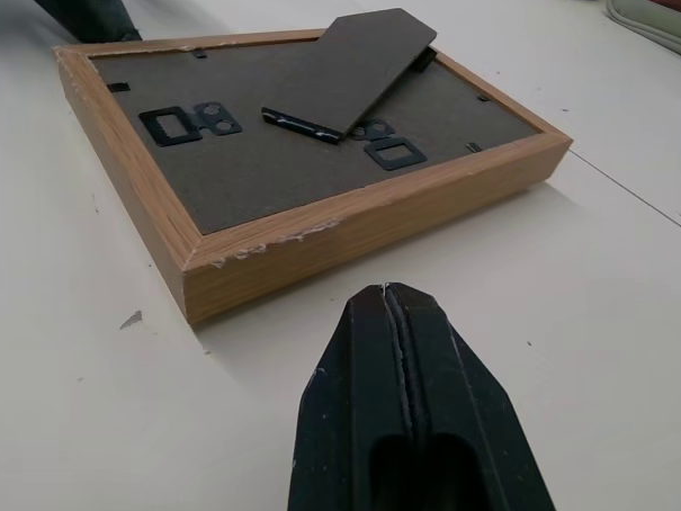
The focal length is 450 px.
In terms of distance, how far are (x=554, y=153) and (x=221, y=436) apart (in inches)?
6.80

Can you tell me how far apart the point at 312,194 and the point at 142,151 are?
0.053 metres

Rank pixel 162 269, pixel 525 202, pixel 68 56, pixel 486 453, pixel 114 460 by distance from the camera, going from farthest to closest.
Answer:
pixel 525 202, pixel 68 56, pixel 162 269, pixel 114 460, pixel 486 453

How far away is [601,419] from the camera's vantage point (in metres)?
0.134

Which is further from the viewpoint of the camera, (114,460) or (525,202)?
(525,202)

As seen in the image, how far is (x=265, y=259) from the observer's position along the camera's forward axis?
12.1 cm

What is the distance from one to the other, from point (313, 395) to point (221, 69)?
0.156 meters

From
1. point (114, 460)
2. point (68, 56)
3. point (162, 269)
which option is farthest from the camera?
point (68, 56)

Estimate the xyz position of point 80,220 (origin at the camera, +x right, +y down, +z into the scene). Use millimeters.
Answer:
(-84, -11, 142)

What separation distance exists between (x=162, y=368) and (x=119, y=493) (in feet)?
0.100

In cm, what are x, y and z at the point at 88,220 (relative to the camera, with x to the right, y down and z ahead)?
(-8.2, -1.2, 14.3)

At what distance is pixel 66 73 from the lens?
0.159m

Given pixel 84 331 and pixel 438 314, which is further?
pixel 84 331

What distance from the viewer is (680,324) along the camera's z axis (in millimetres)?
170

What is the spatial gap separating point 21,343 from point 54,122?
0.103 metres

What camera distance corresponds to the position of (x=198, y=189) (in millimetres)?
128

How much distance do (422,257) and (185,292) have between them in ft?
0.296

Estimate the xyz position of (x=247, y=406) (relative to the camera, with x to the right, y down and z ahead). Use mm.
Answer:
(-24, 39, 113)

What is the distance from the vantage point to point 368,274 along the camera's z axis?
0.154 meters

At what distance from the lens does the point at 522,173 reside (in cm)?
18.7

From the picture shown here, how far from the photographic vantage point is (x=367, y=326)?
2.90 inches

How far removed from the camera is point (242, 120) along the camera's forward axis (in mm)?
158

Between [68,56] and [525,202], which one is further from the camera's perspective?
[525,202]
